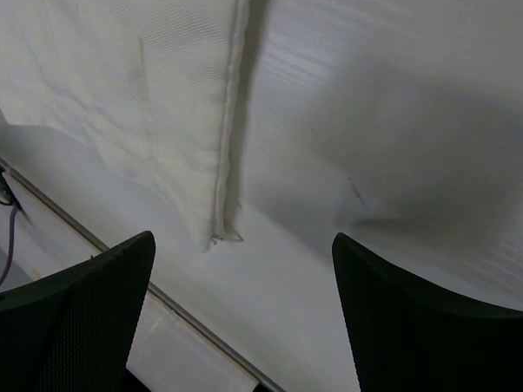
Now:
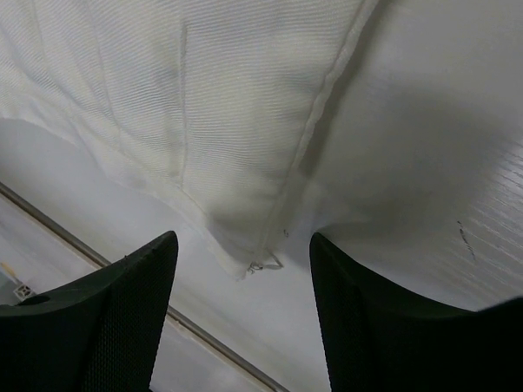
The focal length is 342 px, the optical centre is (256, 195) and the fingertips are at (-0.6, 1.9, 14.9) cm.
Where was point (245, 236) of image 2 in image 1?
[202, 207]
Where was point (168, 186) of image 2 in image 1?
[149, 171]
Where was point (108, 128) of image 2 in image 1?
[105, 125]
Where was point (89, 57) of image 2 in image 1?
[87, 68]
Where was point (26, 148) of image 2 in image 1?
[54, 153]
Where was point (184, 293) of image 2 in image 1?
[181, 282]
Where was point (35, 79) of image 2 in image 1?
[54, 89]
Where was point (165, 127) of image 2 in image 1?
[140, 119]
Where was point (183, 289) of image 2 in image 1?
[181, 278]
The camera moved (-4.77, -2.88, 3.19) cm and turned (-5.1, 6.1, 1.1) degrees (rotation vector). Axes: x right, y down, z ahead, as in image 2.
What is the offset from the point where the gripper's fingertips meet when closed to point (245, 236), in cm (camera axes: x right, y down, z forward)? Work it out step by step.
Match in image 1: (202, 207)
Lens distortion: small
Corrected for the turn = (202, 207) rotated by (5.1, -6.1, -1.1) degrees = (164, 178)
Disparity in x = 164 − 245 = -81 px
Pixels from centre = 164 − 256 = -92 px
Depth = (focal length × move right − pixels from centre × move ahead) / disparity = (342 × (-4.77) − (-92) × 3.19) / (-81) = (-1631.34 − (-293.48)) / (-81) = -1337.86 / (-81) = 16.5 cm
Right of the camera = (x − centre x) × depth / focal length = (245 − 256) × 16.5 / 342 = -0.5 cm
Down from the camera = (y − centre y) × depth / focal length = (236 − 195) × 16.5 / 342 = 2.0 cm
From the fingertips = (right, down, depth) − fingertips = (-0.5, 2.0, 16.5) − (-0.6, 1.9, 14.9) = (0.1, 0.1, 1.6) cm
Would closing now pinch that exact spot? maybe
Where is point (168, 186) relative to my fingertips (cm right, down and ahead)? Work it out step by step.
Match in image 1: (149, 171)
Lens distortion: small
Corrected for the turn = (149, 171) rotated by (5.1, -6.1, -1.1) degrees = (105, 141)
Disparity in x = 105 − 168 = -63 px
Pixels from centre = 105 − 256 = -151 px
Depth = (focal length × move right − pixels from centre × move ahead) / disparity = (342 × (-4.77) − (-151) × 3.19) / (-63) = (-1631.34 − (-481.69)) / (-63) = -1149.65 / (-63) = 18.2 cm
Right of the camera = (x − centre x) × depth / focal length = (168 − 256) × 18.2 / 342 = -4.7 cm
Down from the camera = (y − centre y) × depth / focal length = (186 − 195) × 18.2 / 342 = -0.5 cm
From the fingertips = (right, down, depth) − fingertips = (-4.7, -0.5, 18.2) − (-0.6, 1.9, 14.9) = (-4.1, -2.4, 3.3) cm
Would closing now pinch that exact spot? no
